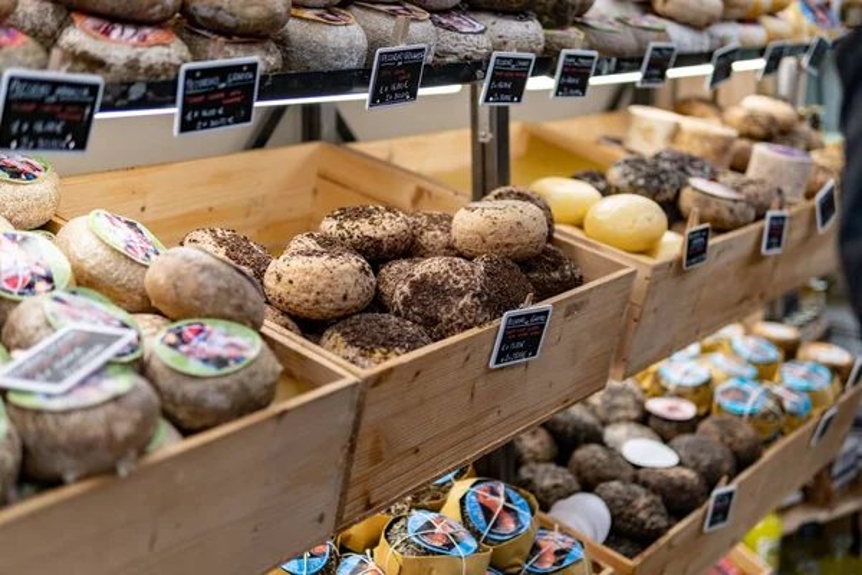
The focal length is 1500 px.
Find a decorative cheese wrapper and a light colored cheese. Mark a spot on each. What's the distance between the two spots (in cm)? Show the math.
Decorative cheese wrapper: pixel (81, 391), depth ≈ 143.3 cm
Light colored cheese: pixel (627, 222), depth ≈ 221.4 cm
Difference across the image ≈ 65.6 cm
Depth difference = 221.4 - 143.3 = 78.1 cm
Distance = √(difference across the image² + depth difference²) = √(65.6² + 78.1²) = 102.0 cm
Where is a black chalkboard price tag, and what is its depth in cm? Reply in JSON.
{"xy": [216, 95], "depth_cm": 157.1}
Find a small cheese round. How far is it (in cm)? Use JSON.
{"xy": [500, 229], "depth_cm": 195.6}
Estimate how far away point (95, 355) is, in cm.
146.3
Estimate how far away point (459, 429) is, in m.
1.828
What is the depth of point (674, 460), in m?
2.502
